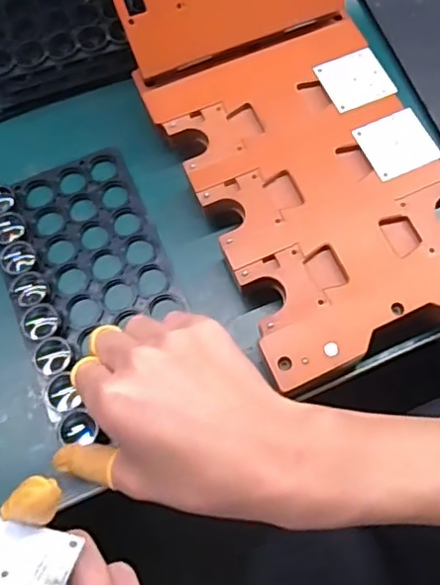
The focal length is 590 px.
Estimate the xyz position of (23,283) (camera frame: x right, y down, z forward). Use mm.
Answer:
(-123, -8, 392)

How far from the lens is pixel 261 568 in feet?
1.64

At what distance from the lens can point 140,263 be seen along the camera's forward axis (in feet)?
1.32

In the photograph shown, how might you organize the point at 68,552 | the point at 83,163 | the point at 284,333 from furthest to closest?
the point at 83,163, the point at 284,333, the point at 68,552

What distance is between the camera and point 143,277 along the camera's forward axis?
1.315 ft

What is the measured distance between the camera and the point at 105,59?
442 millimetres

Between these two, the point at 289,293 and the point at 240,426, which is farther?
the point at 289,293

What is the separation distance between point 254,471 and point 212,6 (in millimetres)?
297

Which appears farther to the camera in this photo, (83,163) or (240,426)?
(83,163)

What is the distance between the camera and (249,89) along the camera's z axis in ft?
1.33

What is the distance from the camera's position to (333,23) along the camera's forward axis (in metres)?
0.42

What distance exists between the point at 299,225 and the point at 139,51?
16.0 centimetres

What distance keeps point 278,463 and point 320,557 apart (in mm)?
249

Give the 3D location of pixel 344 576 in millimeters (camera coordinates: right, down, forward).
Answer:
(100, 220, 483)

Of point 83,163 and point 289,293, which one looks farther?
point 83,163

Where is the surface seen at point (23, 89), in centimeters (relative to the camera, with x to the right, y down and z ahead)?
(-14.6, -15.3, 44.1)

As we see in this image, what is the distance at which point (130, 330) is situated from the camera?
336 mm

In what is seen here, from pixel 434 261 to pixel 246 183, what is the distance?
0.13 m

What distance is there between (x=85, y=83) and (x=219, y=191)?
15.4cm

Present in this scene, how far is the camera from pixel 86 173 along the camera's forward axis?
1.400 feet

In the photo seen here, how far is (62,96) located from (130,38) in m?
0.09

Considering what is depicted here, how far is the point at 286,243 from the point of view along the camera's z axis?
0.37 metres

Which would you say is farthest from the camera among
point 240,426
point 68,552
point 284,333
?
point 284,333
